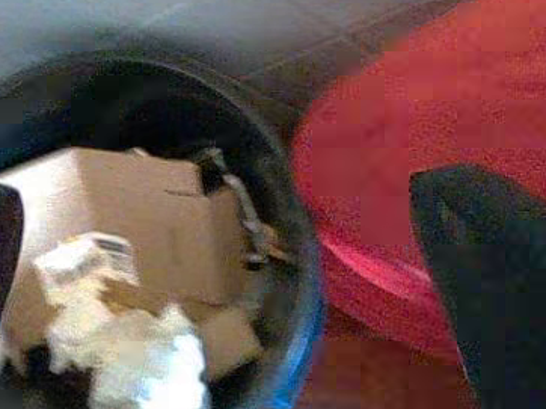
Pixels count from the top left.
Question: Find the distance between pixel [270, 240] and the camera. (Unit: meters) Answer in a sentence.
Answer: From where the picture was taken, pixel [270, 240] is about 0.547 meters away.

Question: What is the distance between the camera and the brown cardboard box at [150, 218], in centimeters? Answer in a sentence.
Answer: Relative to the camera, the brown cardboard box at [150, 218] sits at a depth of 52.3 centimeters.

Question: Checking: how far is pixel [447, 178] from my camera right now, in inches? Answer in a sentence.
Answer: Pixel [447, 178] lies at roughly 3.9 inches from the camera.

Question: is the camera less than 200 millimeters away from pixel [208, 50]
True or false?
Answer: false

